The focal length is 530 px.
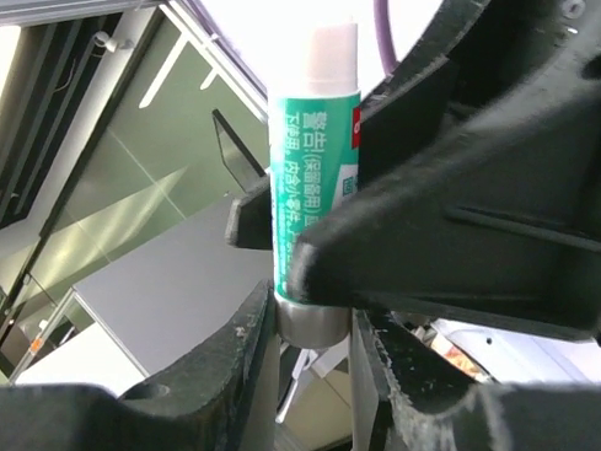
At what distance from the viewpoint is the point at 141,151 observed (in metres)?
3.434

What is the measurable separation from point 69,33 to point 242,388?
312.9cm

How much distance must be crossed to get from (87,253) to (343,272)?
14.502ft

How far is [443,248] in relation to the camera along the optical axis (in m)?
0.114

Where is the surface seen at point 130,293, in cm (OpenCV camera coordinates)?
(-72.8, 29.1, 231.0)

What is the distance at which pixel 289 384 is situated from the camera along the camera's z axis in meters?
0.657

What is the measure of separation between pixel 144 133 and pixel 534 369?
3198 mm

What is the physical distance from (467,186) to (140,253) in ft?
8.027

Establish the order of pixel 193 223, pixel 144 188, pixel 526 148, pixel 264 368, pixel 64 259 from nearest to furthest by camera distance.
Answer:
pixel 264 368, pixel 526 148, pixel 193 223, pixel 144 188, pixel 64 259

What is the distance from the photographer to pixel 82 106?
131.60 inches

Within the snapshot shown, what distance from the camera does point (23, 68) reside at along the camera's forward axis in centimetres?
277.2

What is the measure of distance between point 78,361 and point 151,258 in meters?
0.648

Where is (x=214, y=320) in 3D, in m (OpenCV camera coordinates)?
(-0.379, 0.419, 2.373)

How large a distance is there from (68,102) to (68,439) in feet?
11.893

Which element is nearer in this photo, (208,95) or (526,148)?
(526,148)

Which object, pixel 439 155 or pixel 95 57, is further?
pixel 95 57

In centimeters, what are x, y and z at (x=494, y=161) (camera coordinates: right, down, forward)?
(4.1, -1.4, 11.2)

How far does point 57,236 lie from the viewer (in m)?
4.299

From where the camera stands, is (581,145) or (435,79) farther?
(435,79)

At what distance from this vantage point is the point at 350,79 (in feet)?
0.347

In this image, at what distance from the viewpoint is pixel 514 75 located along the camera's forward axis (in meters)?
0.153

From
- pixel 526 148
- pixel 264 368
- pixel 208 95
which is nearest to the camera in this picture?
pixel 264 368

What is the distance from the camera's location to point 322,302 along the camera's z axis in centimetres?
10.7
